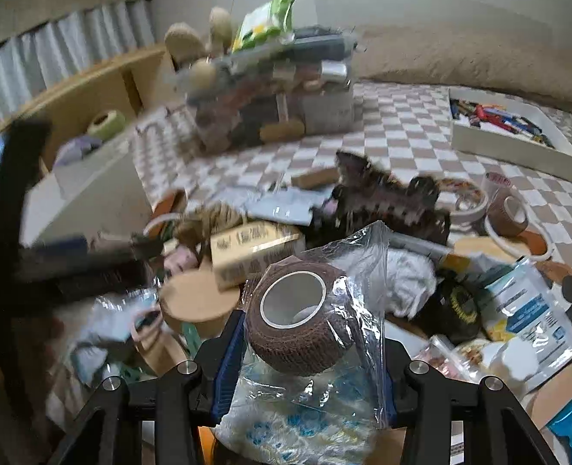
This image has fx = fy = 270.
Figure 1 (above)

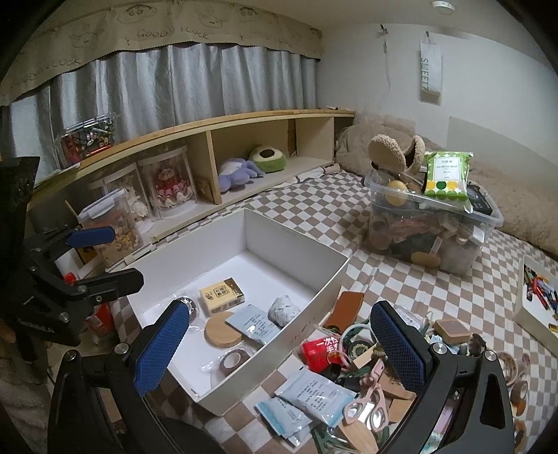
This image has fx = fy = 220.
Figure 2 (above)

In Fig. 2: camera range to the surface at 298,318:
25.8 centimeters
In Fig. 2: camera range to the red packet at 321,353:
30.0 centimeters
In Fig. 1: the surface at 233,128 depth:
51.1 centimeters
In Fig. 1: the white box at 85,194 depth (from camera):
24.6 centimeters
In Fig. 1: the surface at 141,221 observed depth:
35.1 centimeters
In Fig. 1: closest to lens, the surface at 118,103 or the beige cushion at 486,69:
The beige cushion at 486,69
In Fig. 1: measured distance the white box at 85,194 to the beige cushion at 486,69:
107.2 centimeters
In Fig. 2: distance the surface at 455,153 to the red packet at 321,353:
53.0 centimeters
